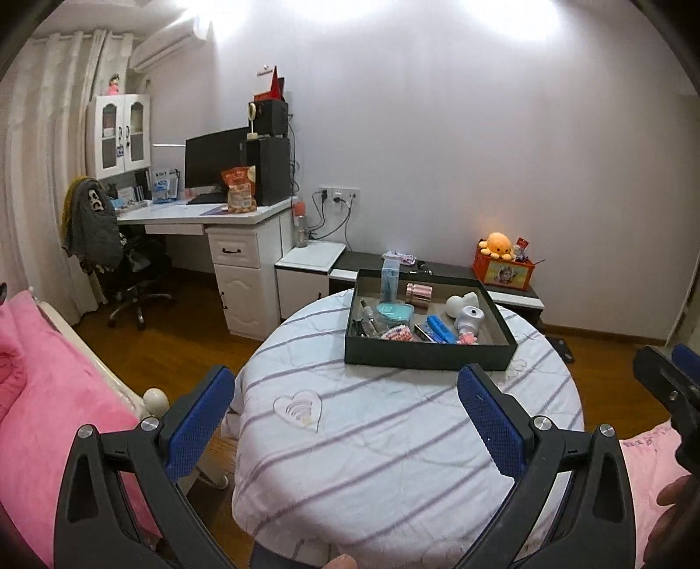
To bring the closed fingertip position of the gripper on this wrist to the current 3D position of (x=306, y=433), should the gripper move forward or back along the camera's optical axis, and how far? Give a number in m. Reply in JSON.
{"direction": "forward", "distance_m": 0.158}

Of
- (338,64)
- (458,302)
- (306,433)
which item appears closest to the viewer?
(306,433)

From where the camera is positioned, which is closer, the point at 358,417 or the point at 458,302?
the point at 358,417

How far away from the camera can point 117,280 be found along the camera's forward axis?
1325 millimetres

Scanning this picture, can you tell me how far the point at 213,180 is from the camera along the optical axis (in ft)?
4.85

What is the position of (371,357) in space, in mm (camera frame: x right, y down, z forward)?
(42, 103, 392)

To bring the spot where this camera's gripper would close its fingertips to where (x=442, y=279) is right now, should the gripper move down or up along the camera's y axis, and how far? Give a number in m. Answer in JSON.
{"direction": "up", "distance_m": 0.053}

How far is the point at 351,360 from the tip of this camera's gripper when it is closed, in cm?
28.0

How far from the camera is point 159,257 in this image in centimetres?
159.3

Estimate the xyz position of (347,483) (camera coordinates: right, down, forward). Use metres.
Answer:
(0.004, 0.207, 0.232)

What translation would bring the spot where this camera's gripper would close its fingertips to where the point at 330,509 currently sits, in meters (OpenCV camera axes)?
(-0.013, 0.189, 0.074)

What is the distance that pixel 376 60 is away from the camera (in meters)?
1.09

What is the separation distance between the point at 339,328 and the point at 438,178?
1229mm

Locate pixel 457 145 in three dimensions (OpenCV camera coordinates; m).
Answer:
(0.626, -0.781, 1.236)

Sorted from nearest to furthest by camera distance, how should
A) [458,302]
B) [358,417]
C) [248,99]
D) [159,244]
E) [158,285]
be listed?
[358,417]
[458,302]
[248,99]
[159,244]
[158,285]

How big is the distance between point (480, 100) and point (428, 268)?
1.04 metres

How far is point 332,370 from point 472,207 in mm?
1373

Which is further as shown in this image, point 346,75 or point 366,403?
point 346,75

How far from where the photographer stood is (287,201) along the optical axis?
1444 millimetres

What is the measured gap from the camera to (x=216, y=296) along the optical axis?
1878 mm

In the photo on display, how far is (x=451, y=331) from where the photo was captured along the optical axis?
0.47 meters

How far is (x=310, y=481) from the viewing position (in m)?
0.23

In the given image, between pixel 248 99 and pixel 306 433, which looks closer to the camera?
pixel 306 433

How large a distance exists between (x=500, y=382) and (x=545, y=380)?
0.10m

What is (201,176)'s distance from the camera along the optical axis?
148.3 cm

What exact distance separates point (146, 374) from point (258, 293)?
81.7 cm

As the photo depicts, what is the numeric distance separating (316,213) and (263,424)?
1.46 m
